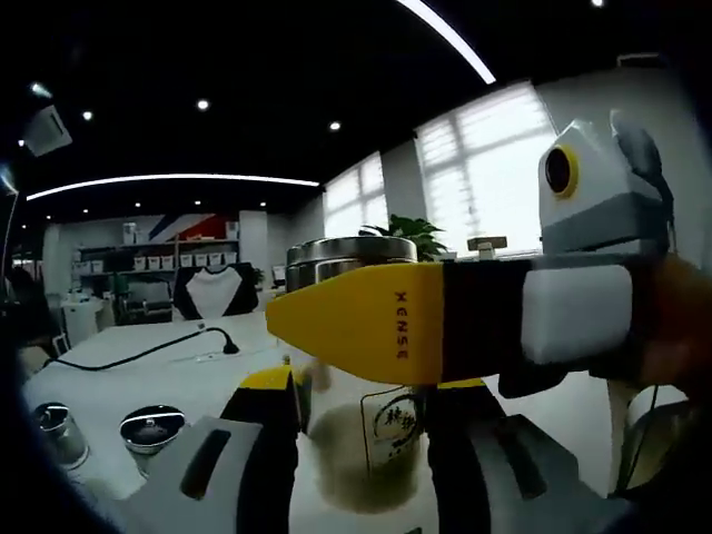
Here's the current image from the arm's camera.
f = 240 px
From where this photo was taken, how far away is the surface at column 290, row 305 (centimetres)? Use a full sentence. The depth of the surface at column 290, row 305 is 5.4 cm.
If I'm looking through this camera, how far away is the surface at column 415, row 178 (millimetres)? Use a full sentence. From the lens, the surface at column 415, row 178 is about 2720 mm away.
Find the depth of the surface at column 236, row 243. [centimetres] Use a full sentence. The distance from the camera to the surface at column 236, row 243 is 450.5 cm.
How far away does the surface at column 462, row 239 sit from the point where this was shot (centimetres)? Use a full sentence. The camera is separated from the surface at column 462, row 239 by 235.3 cm.
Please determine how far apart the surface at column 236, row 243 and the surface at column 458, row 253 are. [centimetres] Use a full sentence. Measured point to point, the surface at column 236, row 243 and the surface at column 458, row 253 are 434.1 cm apart.
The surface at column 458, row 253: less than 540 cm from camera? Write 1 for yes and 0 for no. 1
